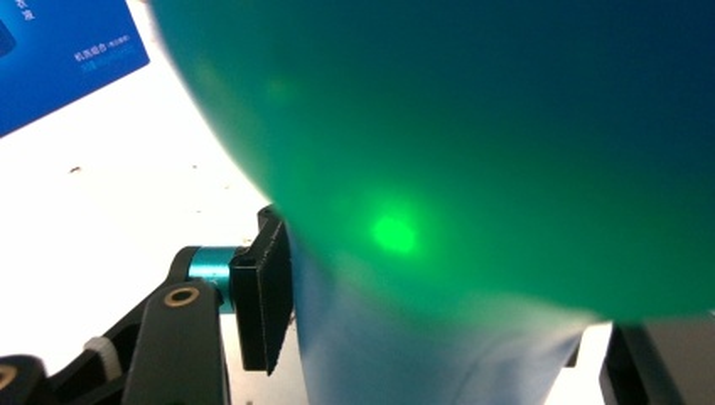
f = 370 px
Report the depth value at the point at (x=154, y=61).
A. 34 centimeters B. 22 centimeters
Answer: A.
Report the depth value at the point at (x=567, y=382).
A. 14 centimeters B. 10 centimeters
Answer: A.
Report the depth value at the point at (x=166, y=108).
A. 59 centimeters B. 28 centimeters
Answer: B.
